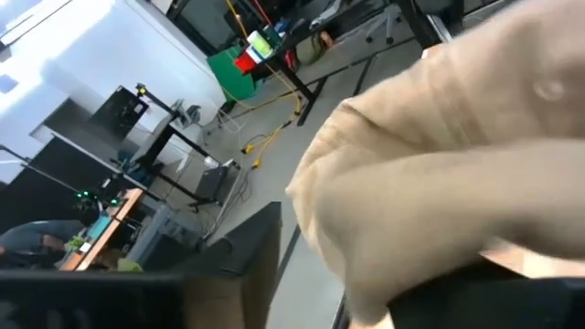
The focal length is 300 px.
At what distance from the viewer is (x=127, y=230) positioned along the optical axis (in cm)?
252.0

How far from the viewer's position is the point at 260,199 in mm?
2736

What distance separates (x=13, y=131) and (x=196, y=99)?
2174mm

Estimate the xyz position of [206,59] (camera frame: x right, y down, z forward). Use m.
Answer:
(-1.365, -1.650, 4.519)

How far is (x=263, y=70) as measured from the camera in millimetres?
4794

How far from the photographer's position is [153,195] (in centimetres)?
289.2

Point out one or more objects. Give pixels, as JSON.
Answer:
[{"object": "tan hat", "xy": [458, 156]}]

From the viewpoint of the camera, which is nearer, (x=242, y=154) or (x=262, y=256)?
(x=262, y=256)

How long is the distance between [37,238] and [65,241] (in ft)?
0.712

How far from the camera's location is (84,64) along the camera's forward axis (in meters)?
3.316

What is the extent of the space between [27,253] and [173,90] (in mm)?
2567

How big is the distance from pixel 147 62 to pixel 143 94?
146.2 cm

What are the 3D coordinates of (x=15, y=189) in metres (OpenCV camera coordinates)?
(-2.422, 0.192, 2.542)

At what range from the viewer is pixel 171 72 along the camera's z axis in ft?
13.644

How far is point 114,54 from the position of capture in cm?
358.3

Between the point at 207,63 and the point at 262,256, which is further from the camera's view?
the point at 207,63

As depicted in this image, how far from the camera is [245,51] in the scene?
8.406 feet

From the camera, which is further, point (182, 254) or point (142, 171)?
point (142, 171)
